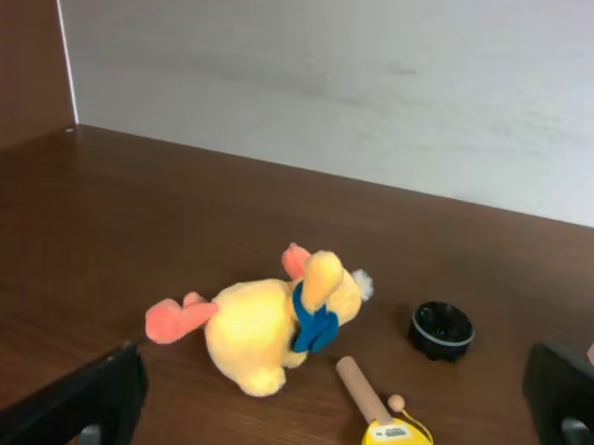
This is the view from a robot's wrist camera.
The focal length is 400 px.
If a scanner read this picture from top to bottom, which of the wooden handle located at column 365, row 397 or the yellow plush duck located at column 275, row 319 would get scanned first?
The yellow plush duck
If the yellow plush duck located at column 275, row 319 were moved slightly leftward in the frame, would it get farther from the wooden handle located at column 365, row 397 in the image?
Yes
Which edge of the yellow plush duck located at column 275, row 319, right or left as the camera sees it, should a person grab to hold it at the end farthest from the gripper?
Left
